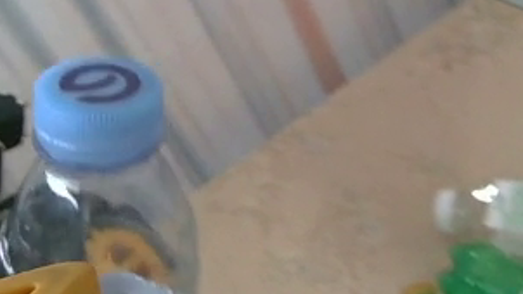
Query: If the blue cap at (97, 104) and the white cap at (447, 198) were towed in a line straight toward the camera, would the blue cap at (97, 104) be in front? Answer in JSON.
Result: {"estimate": "yes"}
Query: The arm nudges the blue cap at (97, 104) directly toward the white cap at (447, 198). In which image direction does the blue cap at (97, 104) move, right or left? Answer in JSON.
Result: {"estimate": "right"}
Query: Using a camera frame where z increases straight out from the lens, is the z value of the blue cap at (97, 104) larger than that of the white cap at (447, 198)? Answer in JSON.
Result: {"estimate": "no"}
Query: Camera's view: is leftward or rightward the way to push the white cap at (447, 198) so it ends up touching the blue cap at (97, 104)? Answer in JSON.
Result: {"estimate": "leftward"}
